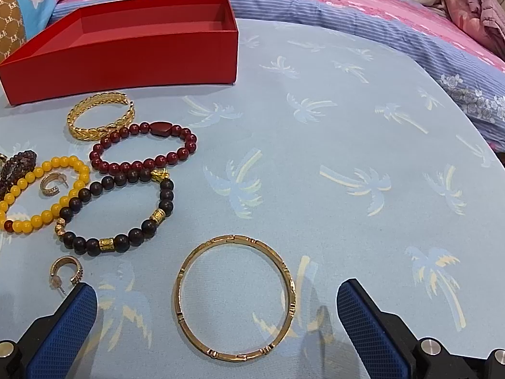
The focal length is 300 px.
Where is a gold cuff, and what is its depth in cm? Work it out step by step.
Position in the image: (219, 240)
Endpoints: (173, 298), (295, 298)
Size in the image = 295 - 173 = 122 px
True size ~ 5.5 cm
Distance from the camera = focal length * true size / size in the image = 300 * 5.5 / 122 = 13.5 cm
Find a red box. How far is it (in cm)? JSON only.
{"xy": [163, 40], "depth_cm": 21.8}
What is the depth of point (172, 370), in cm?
10.9
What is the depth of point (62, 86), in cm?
24.3
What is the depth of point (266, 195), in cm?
17.0
